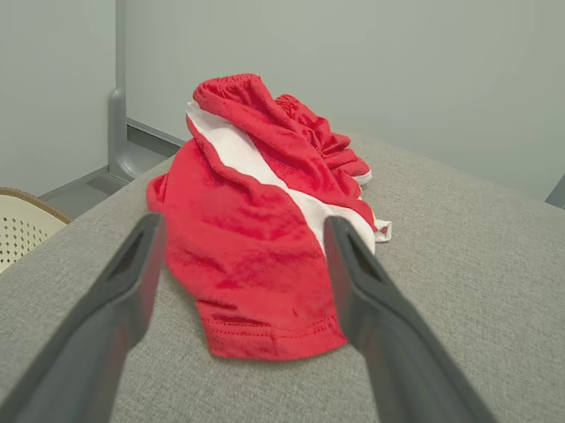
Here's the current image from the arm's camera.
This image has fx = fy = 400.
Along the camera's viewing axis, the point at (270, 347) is 21 cm out.
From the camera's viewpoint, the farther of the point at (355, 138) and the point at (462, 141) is the point at (462, 141).
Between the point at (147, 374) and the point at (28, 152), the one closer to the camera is the point at (147, 374).
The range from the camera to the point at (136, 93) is 96 cm.
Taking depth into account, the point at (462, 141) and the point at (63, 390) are 82 cm apart.
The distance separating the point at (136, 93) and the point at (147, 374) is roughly 90 cm.
